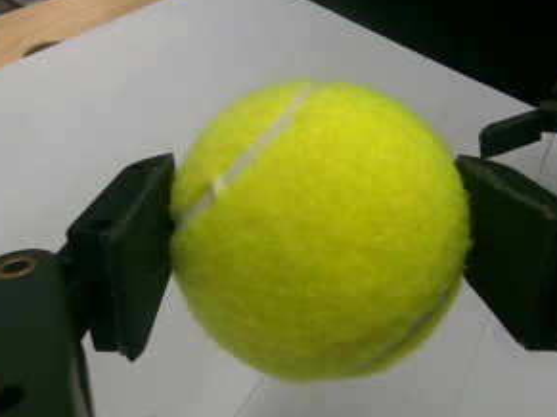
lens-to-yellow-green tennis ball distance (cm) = 7.9
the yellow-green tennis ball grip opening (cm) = 6.5
